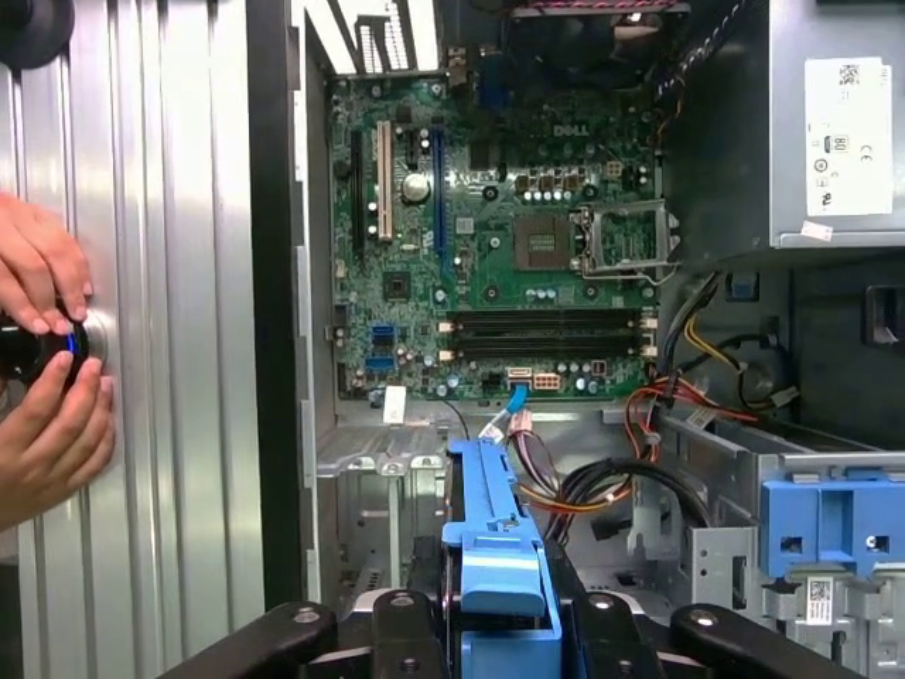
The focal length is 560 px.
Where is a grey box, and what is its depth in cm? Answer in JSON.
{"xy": [740, 176], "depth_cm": 30.9}
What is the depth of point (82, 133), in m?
0.443
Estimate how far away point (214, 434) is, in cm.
45.2
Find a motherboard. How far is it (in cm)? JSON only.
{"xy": [501, 236], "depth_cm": 42.4}
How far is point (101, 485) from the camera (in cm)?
45.5
